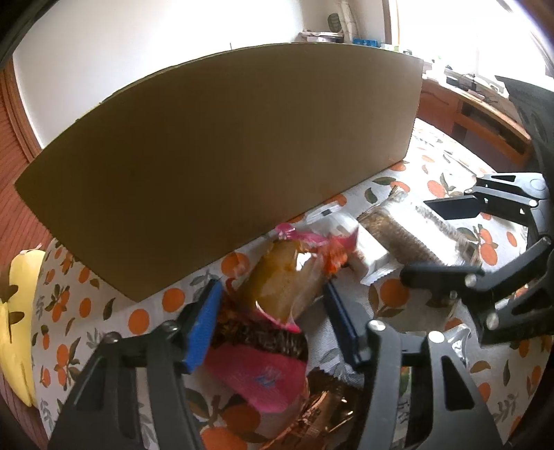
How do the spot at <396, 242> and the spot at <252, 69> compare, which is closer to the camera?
spot at <252, 69>

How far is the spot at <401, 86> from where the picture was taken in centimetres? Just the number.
12.2

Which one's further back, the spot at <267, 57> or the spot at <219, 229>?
spot at <219, 229>

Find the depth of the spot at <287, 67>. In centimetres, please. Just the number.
7.7

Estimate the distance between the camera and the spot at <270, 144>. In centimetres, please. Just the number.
10.5

